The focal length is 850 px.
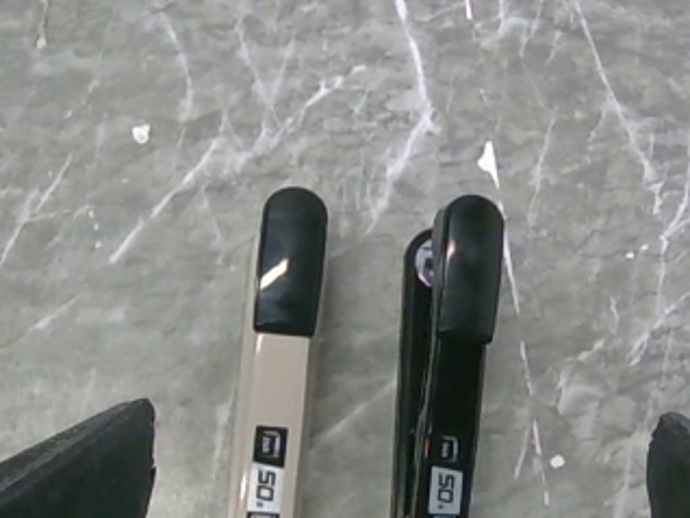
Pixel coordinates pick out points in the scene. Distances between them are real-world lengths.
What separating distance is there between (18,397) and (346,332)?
0.146 meters

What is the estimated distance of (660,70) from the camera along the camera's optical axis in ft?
1.621

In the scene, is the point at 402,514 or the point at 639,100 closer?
the point at 402,514

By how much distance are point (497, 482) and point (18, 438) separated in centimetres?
21.3

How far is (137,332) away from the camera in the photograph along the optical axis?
39.5 centimetres

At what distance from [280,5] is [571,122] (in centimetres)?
17.1

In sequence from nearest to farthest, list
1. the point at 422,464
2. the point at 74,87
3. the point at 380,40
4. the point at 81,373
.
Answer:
the point at 422,464, the point at 81,373, the point at 74,87, the point at 380,40

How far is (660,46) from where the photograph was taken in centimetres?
50.0

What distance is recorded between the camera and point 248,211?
1.393ft

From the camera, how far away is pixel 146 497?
0.150 metres

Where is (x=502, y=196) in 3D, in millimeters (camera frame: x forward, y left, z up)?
(447, -83, 33)

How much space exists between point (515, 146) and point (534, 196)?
0.031 meters

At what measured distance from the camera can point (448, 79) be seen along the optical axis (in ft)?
1.543

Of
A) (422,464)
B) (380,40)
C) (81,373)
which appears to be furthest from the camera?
(380,40)

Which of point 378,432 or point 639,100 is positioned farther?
point 639,100

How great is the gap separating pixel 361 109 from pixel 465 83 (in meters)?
0.062

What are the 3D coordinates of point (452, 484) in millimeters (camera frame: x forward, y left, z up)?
(347, -45, -94)

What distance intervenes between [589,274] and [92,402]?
25.0 cm

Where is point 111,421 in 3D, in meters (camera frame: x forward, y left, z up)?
(0.136, 0.036, -0.026)

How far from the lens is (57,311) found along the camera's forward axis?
394 millimetres

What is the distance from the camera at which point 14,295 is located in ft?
1.294

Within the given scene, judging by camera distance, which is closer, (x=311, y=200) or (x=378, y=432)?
(x=311, y=200)

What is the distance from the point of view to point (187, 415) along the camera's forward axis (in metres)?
0.383
